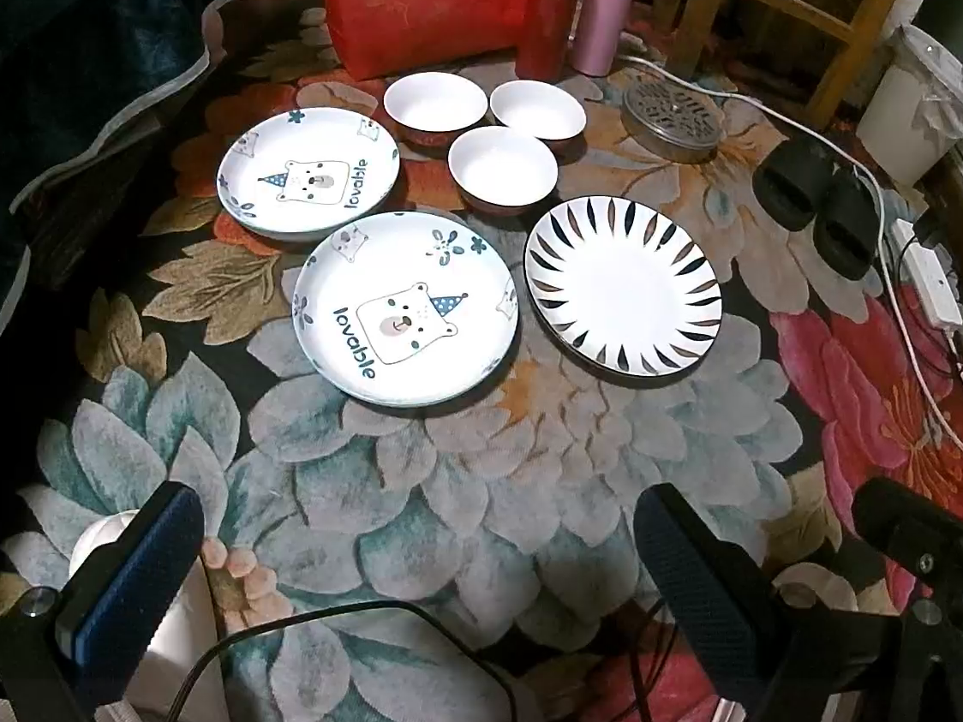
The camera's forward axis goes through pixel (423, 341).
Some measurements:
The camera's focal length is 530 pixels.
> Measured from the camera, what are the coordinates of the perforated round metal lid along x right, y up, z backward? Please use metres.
(0.313, 0.271, -0.572)
